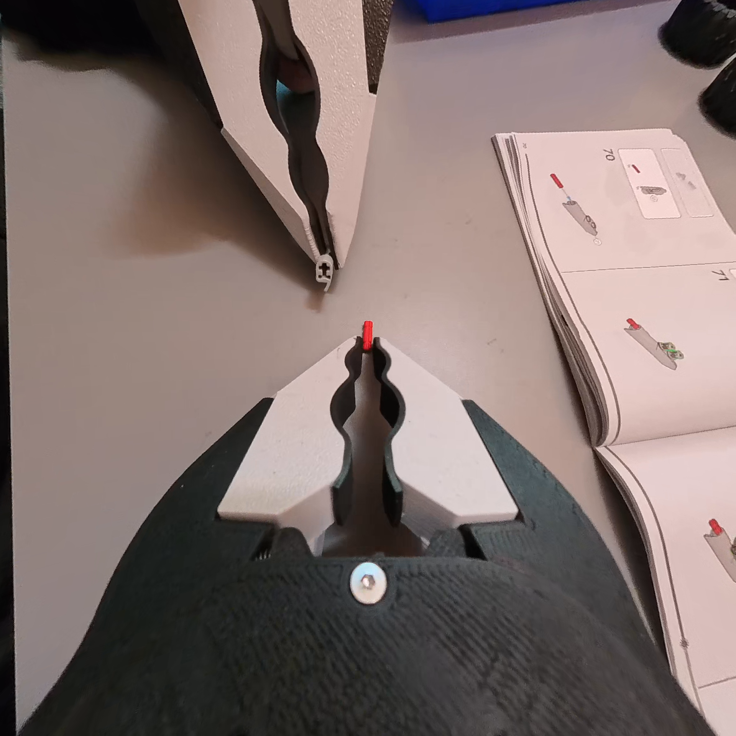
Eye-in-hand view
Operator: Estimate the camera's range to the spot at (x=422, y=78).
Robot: roughly 21.1 cm
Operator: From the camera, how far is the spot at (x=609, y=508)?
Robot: roughly 14.2 cm
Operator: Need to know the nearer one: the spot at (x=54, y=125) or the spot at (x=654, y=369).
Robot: the spot at (x=654, y=369)
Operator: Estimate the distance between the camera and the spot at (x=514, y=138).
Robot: roughly 19.1 cm
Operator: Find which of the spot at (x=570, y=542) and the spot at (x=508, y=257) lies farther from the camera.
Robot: the spot at (x=508, y=257)
